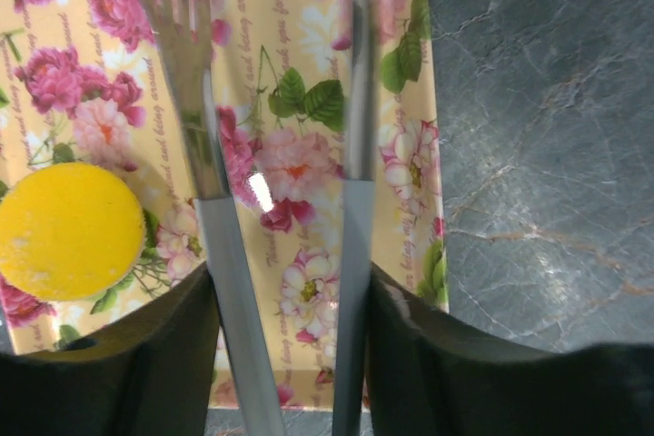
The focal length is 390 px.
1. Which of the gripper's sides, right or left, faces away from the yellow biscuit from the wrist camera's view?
right
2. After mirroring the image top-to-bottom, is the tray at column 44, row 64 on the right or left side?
left
